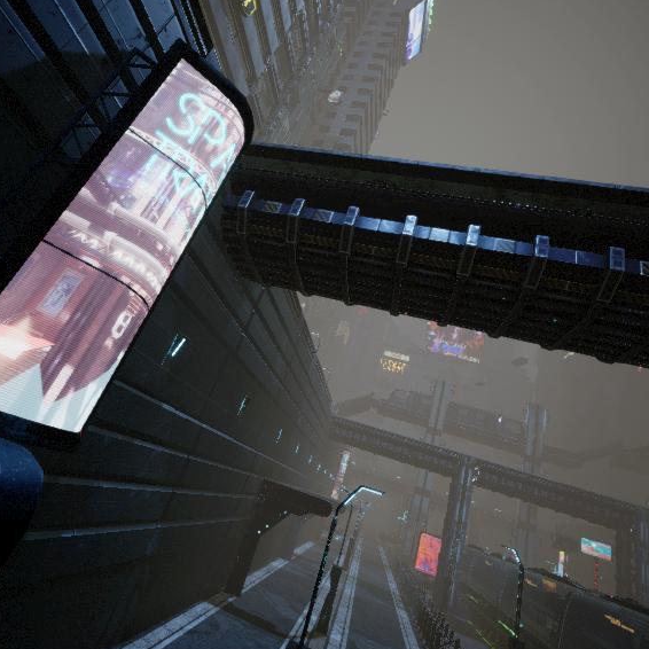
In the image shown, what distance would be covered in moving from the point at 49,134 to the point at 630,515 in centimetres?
4247

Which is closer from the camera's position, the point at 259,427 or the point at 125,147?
the point at 125,147

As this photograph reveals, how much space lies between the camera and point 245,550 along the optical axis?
17041 mm

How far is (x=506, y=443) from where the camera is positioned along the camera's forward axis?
56.6 m

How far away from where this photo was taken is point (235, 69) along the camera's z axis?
2434 cm

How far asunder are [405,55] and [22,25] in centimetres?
8235

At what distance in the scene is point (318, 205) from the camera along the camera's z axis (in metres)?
9.00

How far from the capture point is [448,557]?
30166 mm

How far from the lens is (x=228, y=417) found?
13133mm

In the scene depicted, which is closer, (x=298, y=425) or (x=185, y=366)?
(x=185, y=366)

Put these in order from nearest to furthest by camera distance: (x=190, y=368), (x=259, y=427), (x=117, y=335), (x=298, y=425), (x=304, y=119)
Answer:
(x=117, y=335) → (x=190, y=368) → (x=259, y=427) → (x=298, y=425) → (x=304, y=119)

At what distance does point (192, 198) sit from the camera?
8338 millimetres

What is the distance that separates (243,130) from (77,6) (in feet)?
9.73

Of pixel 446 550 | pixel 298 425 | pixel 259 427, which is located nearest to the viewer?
pixel 259 427

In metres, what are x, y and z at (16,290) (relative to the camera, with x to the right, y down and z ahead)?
(-4.42, -0.48, 5.20)

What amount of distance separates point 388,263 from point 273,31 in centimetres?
2872

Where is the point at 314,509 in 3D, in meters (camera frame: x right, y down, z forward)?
(-0.48, 8.80, 17.36)

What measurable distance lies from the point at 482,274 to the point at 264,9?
2880cm

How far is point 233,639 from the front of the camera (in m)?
12.3

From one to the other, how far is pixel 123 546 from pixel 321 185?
976cm

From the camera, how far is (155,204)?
23.8ft

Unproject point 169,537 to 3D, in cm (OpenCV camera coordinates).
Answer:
(-452, 618, 1053)

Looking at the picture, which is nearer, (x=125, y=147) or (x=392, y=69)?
(x=125, y=147)
